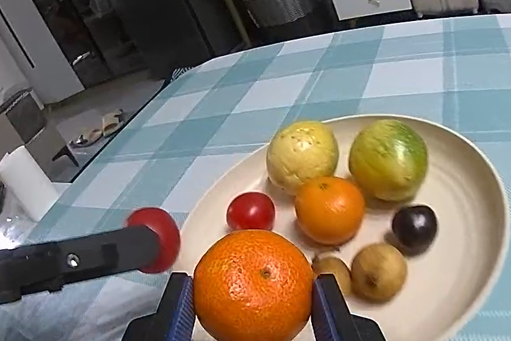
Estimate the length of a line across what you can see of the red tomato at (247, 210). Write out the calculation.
Physical size ≈ 3.0 cm
Endpoints: (227, 210), (275, 210)
Size in the image = 275 - 227 = 48 px
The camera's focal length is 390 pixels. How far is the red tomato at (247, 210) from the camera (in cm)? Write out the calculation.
Distance = focal length · physical size / size in the image = 390 · 3.0 / 48 = 24.4 cm
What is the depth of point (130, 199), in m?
0.37
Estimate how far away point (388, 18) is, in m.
1.57
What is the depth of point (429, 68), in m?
0.35
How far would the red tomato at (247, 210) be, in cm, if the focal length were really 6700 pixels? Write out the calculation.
Distance = focal length · physical size / size in the image = 6700 · 3.0 / 48 = 418.8 cm
